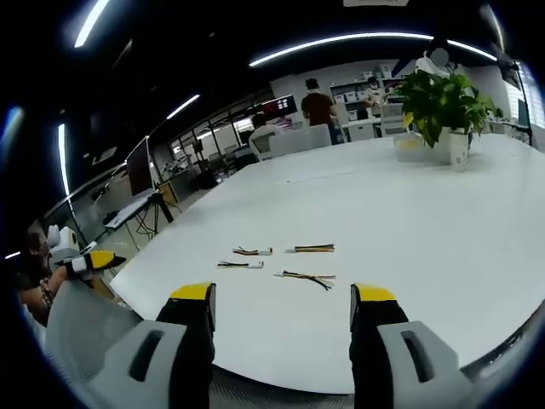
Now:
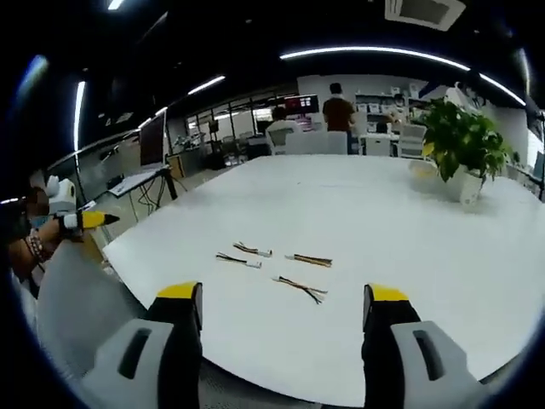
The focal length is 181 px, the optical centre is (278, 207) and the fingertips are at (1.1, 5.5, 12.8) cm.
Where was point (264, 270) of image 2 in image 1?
[267, 268]
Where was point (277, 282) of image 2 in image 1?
[281, 277]
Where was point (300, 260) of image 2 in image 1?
[302, 252]
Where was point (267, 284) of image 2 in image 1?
[272, 281]
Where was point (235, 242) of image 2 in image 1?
[234, 248]
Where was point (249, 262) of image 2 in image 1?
[250, 264]
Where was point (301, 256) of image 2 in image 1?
[302, 247]
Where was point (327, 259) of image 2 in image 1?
[329, 244]
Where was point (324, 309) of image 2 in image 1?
[333, 295]
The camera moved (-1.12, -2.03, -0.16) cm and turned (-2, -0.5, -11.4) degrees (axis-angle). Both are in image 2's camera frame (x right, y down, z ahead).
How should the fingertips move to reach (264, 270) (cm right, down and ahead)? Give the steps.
In image 1: (267, 268)
Lens distortion: small
With the camera's turn undone = (267, 268) rotated by (2, 0.5, 11.4) degrees = (258, 258)
Disparity in y = 258 − 270 = -12 px
Pixels from centre = 258 − 207 = 51 px
Depth = (focal length × move down − pixels from centre × move ahead) / disparity = (181 × (-2.03) − 51 × (-0.16)) / (-12) = (-367.43 − (-8.16)) / (-12) = -359.27 / (-12) = 29.9 cm
Right of the camera ≈ -2.4 cm
Down from the camera ≈ 10.9 cm
Offset = (right, down, depth) − fingertips = (-2.4, 10.9, 29.9) − (1.1, 5.5, 12.8) = (-3.5, 5.4, 17.1) cm
Between the fingers? no
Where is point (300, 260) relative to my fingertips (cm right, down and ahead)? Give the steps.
In image 1: (302, 252)
Lens distortion: too large to triangulate
Estimated depth ≈ 30.3 cm
Right of the camera ≈ 3.9 cm
Down from the camera ≈ 9.2 cm
Offset = (right, down, depth) − fingertips = (3.9, 9.2, 30.3) − (1.1, 5.5, 12.8) = (2.8, 3.7, 17.5) cm
Between the fingers? no
